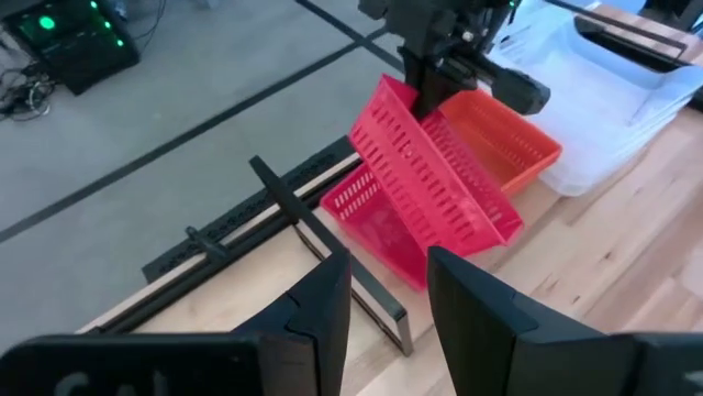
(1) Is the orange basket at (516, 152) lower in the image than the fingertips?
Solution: no
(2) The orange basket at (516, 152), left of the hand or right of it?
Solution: right
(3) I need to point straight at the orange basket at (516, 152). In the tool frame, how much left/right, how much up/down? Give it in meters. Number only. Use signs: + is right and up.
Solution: +0.189, -0.037
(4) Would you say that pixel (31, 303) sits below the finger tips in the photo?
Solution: yes
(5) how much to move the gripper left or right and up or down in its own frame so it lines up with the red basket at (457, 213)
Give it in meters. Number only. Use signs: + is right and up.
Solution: +0.063, -0.041
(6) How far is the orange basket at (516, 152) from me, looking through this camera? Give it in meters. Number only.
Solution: 0.439
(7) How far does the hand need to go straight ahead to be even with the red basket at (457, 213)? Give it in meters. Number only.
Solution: 0.142
